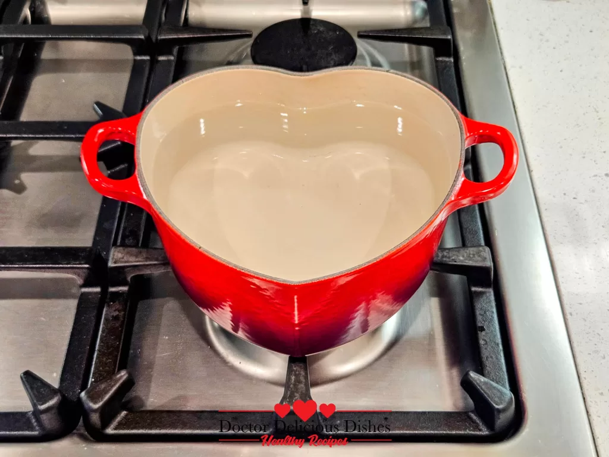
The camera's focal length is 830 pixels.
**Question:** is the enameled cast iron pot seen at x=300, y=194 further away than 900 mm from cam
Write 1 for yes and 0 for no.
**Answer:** 0

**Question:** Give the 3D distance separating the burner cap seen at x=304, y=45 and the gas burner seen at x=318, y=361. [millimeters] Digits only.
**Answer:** 274

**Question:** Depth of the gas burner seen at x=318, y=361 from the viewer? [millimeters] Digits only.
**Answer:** 550

